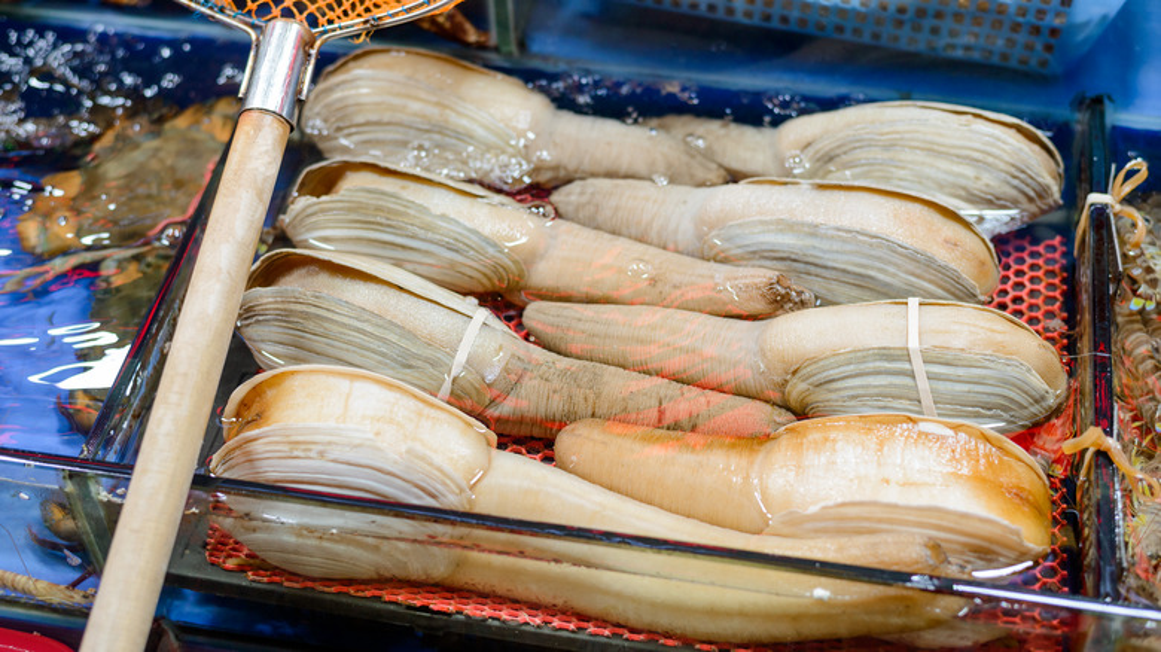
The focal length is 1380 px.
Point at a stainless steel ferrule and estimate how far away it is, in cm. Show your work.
Position in the image: (279, 69)
Opposite edges: (268, 110), (290, 21)
Apparent size = sqrt((290 - 268)^2 + (110 - 21)^2) = 92 px
Actual size ≈ 4.9 cm
Distance = focal length * actual size / apparent size = 1380 * 4.9 / 92 = 73.5 cm
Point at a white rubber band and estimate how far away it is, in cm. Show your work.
Position in the image: (919, 359)
Opposite edges: (908, 299), (928, 416)
Apparent size = sqrt((928 - 908)^2 + (416 - 299)^2) = 119 px
Actual size ≈ 6.3 cm
Distance = focal length * actual size / apparent size = 1380 * 6.3 / 119 = 73.1 cm
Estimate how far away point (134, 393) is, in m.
0.79
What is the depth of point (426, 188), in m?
0.85
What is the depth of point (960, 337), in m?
0.75
